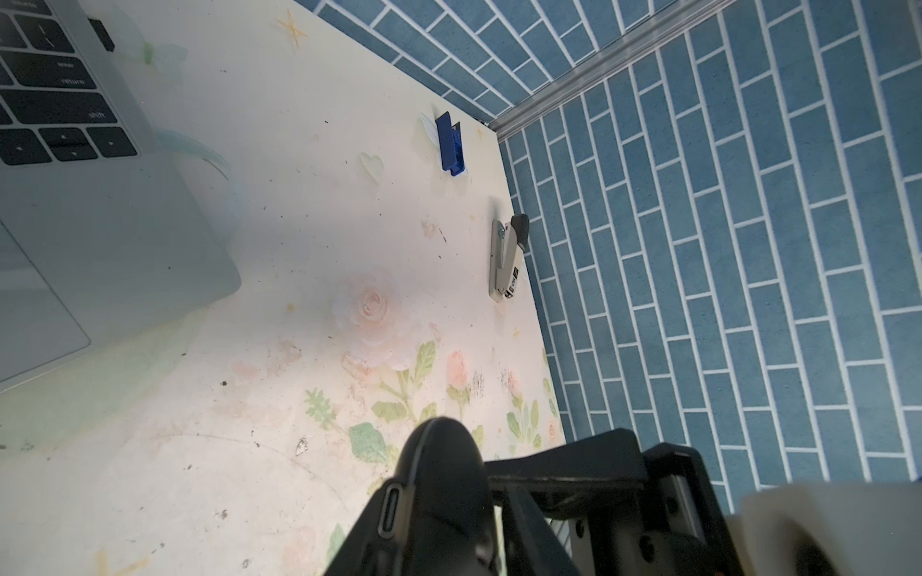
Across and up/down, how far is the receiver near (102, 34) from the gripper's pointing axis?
left: 0.221 m and up: 0.141 m
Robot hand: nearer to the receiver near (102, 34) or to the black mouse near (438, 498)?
the black mouse
